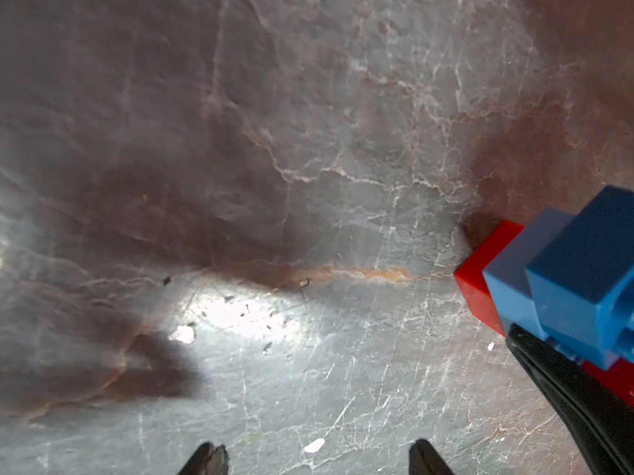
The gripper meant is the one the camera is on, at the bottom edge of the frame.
From the end effector fingertips to the blue brick near column 606, row 274 it is 0.084 meters.
